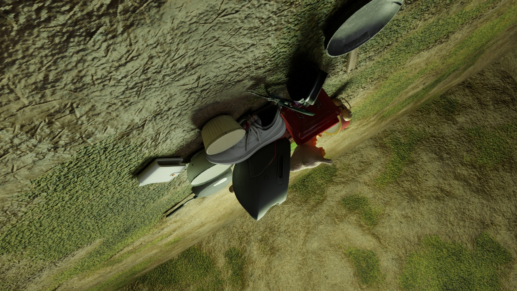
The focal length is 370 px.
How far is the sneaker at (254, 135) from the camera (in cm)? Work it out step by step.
Edge pixels: (208, 161), (281, 116)
Real span parallel to the image plane: about 24.2 cm
Span in the image = sqrt((281 - 208)^2 + (161 - 116)^2) = 86 px
Depth = focal length * real span / span in the image = 370 * 24.2 / 86 = 104.1 cm
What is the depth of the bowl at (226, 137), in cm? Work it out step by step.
Edge pixels: (206, 154), (244, 130)
Real span parallel to the image plane: about 11.8 cm
Span in the image = sqrt((244 - 206)^2 + (154 - 130)^2) = 45 px
Depth = focal length * real span / span in the image = 370 * 11.8 / 45 = 97.0 cm
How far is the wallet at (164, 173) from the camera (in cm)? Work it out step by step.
Edge pixels: (137, 176), (185, 168)
Real span parallel to the image plane: about 13.7 cm
Span in the image = sqrt((185 - 137)^2 + (176 - 168)^2) = 49 px
Depth = focal length * real span / span in the image = 370 * 13.7 / 49 = 103.4 cm
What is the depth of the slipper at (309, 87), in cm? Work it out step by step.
Edge pixels: (313, 65), (296, 101)
Real span parallel to the image plane: about 10.4 cm
Span in the image = sqrt((313 - 296)^2 + (101 - 65)^2) = 40 px
Depth = focal length * real span / span in the image = 370 * 10.4 / 40 = 96.2 cm
